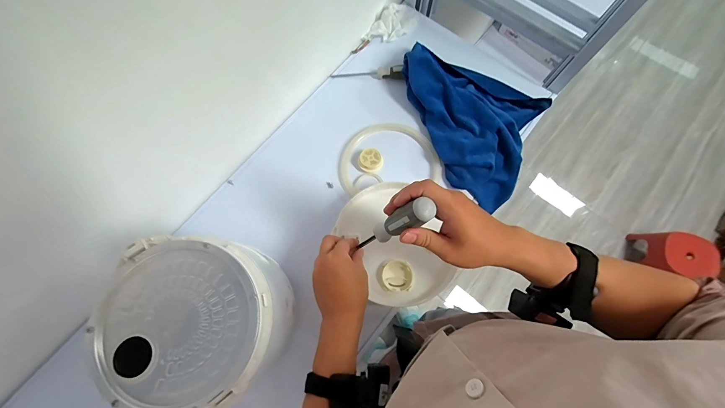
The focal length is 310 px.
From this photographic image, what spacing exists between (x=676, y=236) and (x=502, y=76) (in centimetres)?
128.8

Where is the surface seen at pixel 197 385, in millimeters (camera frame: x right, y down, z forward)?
(-175, 193, 330)

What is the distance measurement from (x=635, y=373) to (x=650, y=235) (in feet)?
5.634

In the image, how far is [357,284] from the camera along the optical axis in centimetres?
43.8

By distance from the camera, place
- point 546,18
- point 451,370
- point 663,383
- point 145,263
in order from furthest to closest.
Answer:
1. point 546,18
2. point 145,263
3. point 451,370
4. point 663,383

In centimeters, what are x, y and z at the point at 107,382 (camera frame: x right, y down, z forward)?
(-27.1, 18.9, 33.0)

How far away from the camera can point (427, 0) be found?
2.505 ft

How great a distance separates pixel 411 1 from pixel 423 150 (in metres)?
0.381

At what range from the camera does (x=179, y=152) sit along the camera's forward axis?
0.566 metres

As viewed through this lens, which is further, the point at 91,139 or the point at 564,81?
the point at 564,81

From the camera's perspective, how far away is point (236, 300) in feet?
1.177

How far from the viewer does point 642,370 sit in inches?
7.88

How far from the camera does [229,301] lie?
359 mm

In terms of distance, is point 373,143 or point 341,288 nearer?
point 341,288

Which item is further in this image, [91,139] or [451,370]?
[91,139]

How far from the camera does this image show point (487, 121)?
572 millimetres

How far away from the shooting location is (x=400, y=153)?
2.020 feet

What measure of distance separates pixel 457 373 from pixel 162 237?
1.207 ft

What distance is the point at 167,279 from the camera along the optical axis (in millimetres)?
363

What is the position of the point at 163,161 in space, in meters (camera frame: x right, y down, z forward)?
(-0.352, -0.076, 0.549)

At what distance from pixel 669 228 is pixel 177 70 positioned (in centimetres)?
207.7

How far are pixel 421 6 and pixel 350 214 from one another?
0.572 meters

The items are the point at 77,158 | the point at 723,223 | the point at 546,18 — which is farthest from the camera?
the point at 723,223
